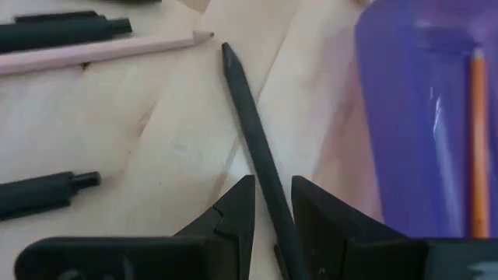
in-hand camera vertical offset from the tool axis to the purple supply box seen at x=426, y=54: Up: 5 cm
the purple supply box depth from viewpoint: 17 cm
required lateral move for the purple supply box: Right
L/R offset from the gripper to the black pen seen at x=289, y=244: Right: 1 cm
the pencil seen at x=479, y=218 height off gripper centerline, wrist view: Down: 5 cm
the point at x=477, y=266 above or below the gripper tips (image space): Below
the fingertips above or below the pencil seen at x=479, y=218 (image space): Above
